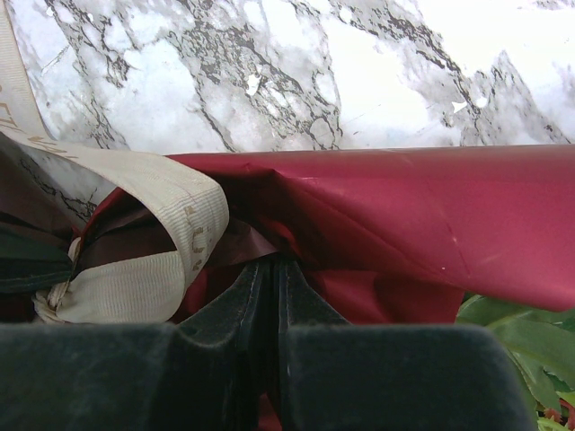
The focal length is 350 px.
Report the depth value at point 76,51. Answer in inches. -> 5.9in or so.
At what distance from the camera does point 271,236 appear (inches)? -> Approximately 4.9in.
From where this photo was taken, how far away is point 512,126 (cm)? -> Estimated at 14.6cm.
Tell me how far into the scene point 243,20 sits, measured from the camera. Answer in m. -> About 0.145m.
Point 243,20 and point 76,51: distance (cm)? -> Roughly 7.3cm.
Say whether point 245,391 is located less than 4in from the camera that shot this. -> yes
